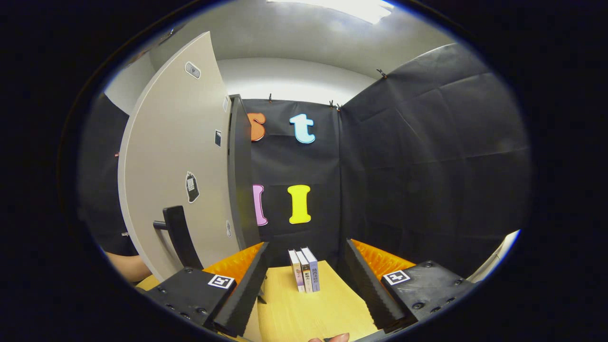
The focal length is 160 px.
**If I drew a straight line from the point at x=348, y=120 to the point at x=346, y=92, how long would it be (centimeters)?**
roughly 71.4 cm

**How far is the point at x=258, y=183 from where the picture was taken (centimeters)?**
roughly 100.0 cm

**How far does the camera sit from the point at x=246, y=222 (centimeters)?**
roughly 48.2 cm

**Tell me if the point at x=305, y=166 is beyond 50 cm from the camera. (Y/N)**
Y

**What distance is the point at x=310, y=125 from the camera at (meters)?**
roughly 1.220 m

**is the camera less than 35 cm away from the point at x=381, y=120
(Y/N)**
N

